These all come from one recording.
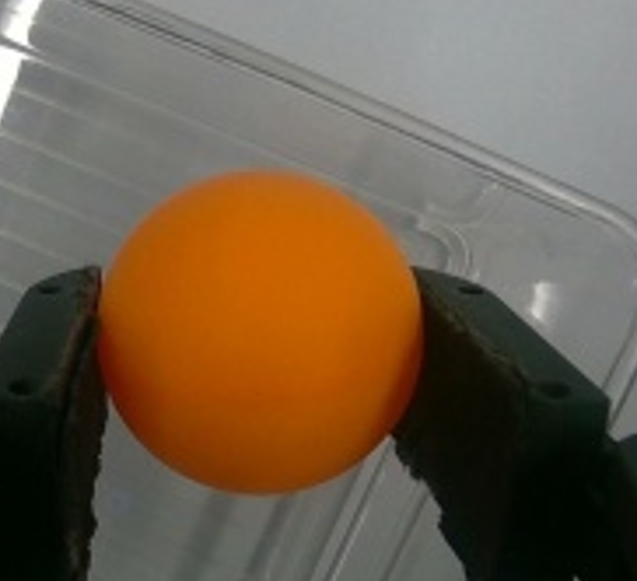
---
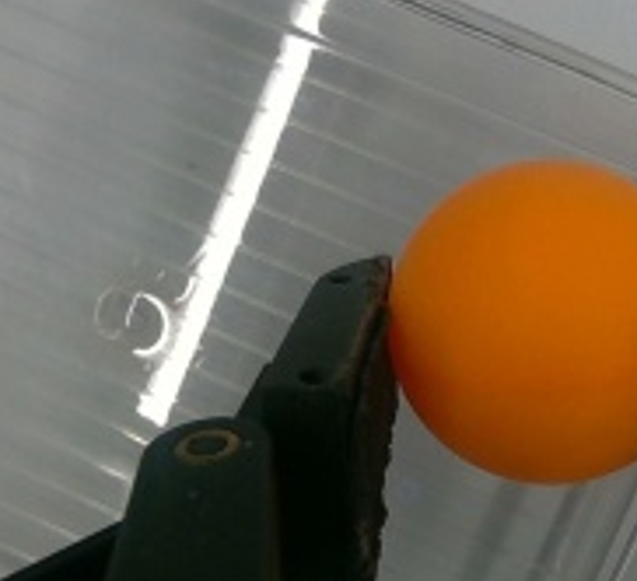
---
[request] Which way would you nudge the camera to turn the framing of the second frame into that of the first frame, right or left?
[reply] right
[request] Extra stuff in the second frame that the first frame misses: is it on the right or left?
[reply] left
